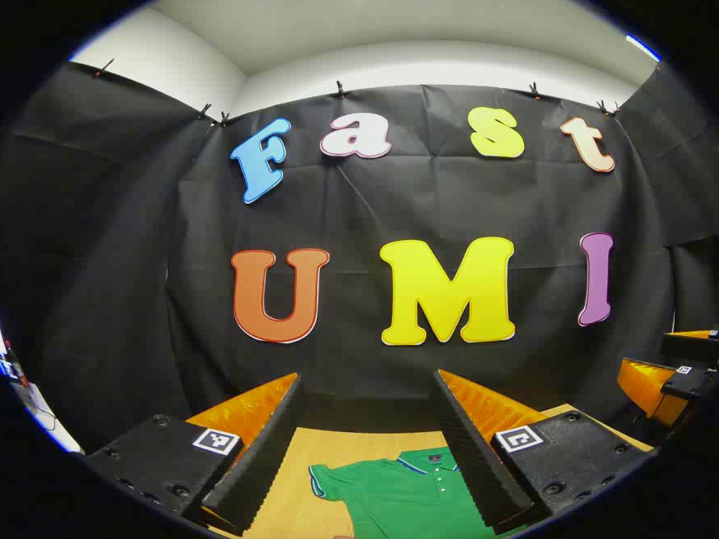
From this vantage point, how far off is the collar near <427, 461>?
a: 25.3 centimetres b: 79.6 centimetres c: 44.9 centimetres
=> c
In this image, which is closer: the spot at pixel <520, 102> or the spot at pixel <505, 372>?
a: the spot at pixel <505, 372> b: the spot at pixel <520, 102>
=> a
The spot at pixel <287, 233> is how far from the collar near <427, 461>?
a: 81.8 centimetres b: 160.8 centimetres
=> a
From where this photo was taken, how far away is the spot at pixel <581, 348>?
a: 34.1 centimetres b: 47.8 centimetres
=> b
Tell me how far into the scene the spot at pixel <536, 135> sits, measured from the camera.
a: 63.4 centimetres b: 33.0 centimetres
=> a
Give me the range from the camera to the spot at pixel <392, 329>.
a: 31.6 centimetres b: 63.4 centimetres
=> b
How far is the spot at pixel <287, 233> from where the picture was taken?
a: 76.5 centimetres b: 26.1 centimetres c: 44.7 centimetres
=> a
